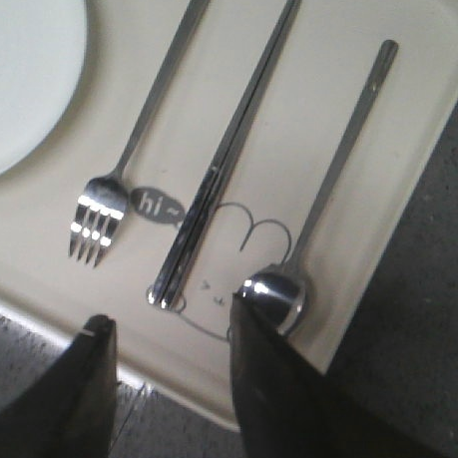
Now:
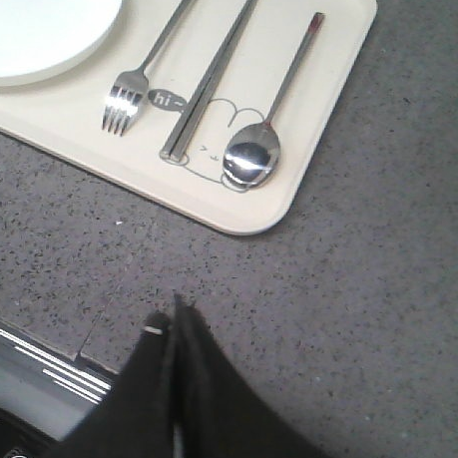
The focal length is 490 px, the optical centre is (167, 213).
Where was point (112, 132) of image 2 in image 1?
[83, 260]
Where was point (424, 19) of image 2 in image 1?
out of view
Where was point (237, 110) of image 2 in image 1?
[255, 222]
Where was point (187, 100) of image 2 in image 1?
[184, 207]
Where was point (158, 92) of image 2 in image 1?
[144, 192]
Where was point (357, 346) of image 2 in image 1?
out of view
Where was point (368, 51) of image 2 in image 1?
[456, 111]
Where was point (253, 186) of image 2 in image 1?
hidden
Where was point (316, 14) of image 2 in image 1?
[386, 44]
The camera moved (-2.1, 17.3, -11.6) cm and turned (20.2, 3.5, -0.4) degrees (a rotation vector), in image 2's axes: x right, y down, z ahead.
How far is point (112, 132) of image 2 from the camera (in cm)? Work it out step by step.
Same point in image 1: (83, 260)
Lens distortion: small
Without the rotation = (83, 260) rotated by (-20.2, -3.5, 0.4) degrees = (40, 450)
Parallax in y = 450 - 132 = 318 px
Pixels from centre = 450 - 213 = 237 px
Depth = (focal length · move down - pixels from centre · move ahead) / parallax = (490 · 17.3 - 237 · (-11.6)) / 318 = (8477 - (-2749.2)) / 318 = 11226.2 / 318 = 35.3 cm
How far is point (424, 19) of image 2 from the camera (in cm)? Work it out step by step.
Same point in image 1: out of view, so can't triangulate
Estimated depth ≈ 41.4 cm
